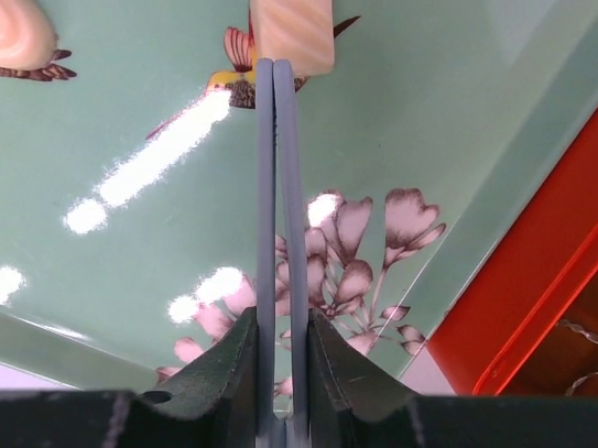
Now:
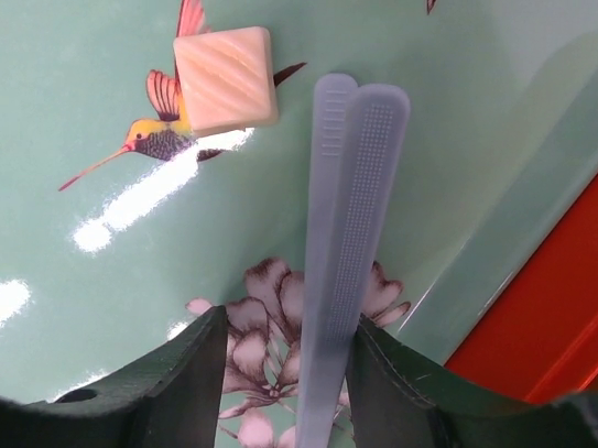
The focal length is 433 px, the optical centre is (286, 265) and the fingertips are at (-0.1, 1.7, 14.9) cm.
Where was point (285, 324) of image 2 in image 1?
[340, 248]
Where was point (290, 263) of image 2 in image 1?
[345, 194]
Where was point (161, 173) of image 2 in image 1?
[236, 119]
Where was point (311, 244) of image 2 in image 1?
[363, 177]
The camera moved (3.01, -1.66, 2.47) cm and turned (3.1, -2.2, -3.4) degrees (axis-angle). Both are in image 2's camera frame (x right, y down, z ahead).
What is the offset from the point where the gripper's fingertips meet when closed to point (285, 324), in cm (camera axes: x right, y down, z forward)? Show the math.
Match in image 1: (340, 248)
Lens distortion: small
With the camera's turn undone = (340, 248) rotated by (-3.1, 2.2, 3.4) degrees = (357, 275)
Disparity in x = 357 − 285 = 72 px
Pixels from centre = 357 − 286 = 71 px
Depth = (focal length × move right − pixels from centre × move ahead) ÷ disparity = (433 × 3.01 − 71 × 2.47) ÷ 72 = (1303.33 − 175.37) ÷ 72 = 1127.96 ÷ 72 = 15.7 cm
Right of the camera = (x − centre x) × depth ÷ focal length = (285 − 286) × 15.7 ÷ 433 = 0.0 cm
Down from the camera = (y − centre y) × depth ÷ focal length = (324 − 265) × 15.7 ÷ 433 = 2.1 cm
From the fingertips = (right, down, depth) − fingertips = (0.0, 2.1, 15.7) − (-0.1, 1.7, 14.9) = (0.1, 0.4, 0.8) cm
Is that point where the fingertips would close? yes
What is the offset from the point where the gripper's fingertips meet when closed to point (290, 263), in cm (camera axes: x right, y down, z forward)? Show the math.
Match in image 1: (345, 194)
Lens distortion: small
With the camera's turn undone = (345, 194) rotated by (-3.1, 2.2, 3.4) degrees = (365, 222)
Disparity in x = 365 − 290 = 75 px
Pixels from centre = 365 − 286 = 79 px
Depth = (focal length × move right − pixels from centre × move ahead) ÷ disparity = (433 × 3.01 − 79 × 2.47) ÷ 75 = (1303.33 − 195.13) ÷ 75 = 1108.2 ÷ 75 = 14.8 cm
Right of the camera = (x − centre x) × depth ÷ focal length = (290 − 286) × 14.8 ÷ 433 = 0.1 cm
Down from the camera = (y − centre y) × depth ÷ focal length = (263 − 265) × 14.8 ÷ 433 = -0.1 cm
From the fingertips = (right, down, depth) − fingertips = (0.1, -0.1, 14.8) − (-0.1, 1.7, 14.9) = (0.2, -1.8, -0.1) cm
Is that point where the fingertips would close? maybe
